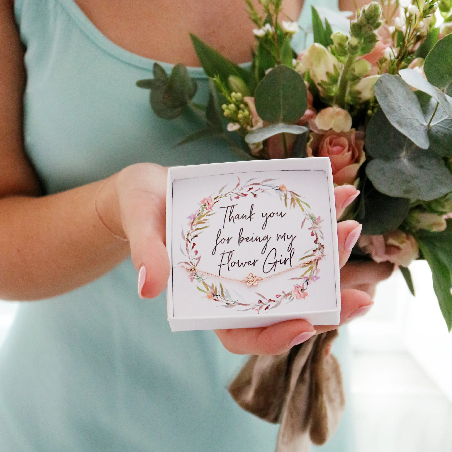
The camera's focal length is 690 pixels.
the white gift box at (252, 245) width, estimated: 9 cm
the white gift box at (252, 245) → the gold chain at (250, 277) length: 2 cm
